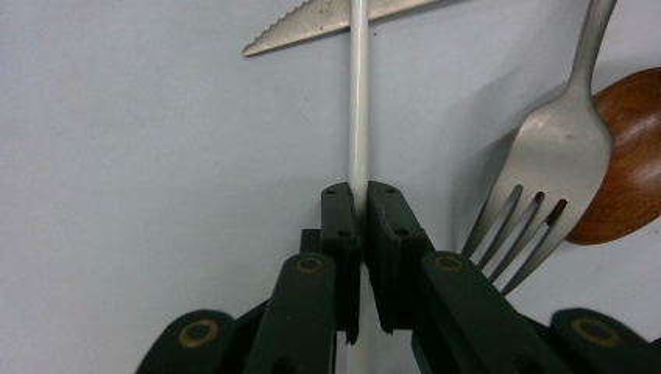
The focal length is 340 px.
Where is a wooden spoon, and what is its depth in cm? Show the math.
Pixel: (624, 156)
Opposite edges: (614, 83), (614, 239)
Apparent span = 239 - 83 = 156 px
Actual span ~ 4.4 cm
Distance = focal length * actual span / apparent span = 340 * 4.4 / 156 = 9.6 cm
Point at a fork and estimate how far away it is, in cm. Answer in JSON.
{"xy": [544, 164], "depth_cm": 8.8}
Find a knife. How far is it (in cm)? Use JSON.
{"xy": [328, 22], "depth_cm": 10.1}
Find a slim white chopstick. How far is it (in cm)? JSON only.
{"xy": [359, 100], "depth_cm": 10.3}
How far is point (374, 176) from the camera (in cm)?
10.6
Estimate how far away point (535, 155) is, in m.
0.088
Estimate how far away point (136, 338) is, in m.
0.110
